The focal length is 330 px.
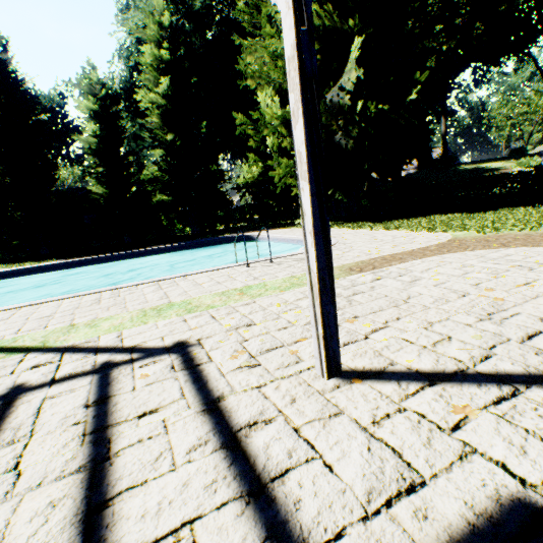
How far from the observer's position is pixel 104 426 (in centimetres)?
244

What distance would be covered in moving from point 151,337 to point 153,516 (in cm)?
274

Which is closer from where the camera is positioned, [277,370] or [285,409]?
[285,409]

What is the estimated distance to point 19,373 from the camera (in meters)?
3.56

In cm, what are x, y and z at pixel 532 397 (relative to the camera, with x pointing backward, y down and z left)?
(-223, 85, -177)

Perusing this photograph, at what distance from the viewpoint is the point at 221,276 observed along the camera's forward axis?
768 centimetres

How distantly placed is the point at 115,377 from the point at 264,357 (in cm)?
149

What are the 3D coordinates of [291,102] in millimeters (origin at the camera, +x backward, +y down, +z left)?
(-2409, -1255, -146)

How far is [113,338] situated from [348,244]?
7.74m

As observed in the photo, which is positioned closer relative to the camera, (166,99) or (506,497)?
(506,497)

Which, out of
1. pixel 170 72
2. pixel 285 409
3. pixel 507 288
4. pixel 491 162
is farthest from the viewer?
pixel 491 162

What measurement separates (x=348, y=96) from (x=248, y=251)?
950 centimetres

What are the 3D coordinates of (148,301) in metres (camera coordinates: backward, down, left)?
(-6.08, 0.56, 2.30)

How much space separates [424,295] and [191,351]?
3.23m

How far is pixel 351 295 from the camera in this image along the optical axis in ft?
16.3

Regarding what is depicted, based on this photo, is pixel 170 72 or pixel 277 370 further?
pixel 170 72

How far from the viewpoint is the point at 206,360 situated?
11.0ft

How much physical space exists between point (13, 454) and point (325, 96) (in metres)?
19.4

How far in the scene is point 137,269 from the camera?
1708 centimetres

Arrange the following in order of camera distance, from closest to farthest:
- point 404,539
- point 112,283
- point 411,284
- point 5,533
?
point 404,539 < point 5,533 < point 411,284 < point 112,283

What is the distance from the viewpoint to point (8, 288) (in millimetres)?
14828

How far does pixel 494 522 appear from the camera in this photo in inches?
56.9

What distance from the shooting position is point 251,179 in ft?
71.2
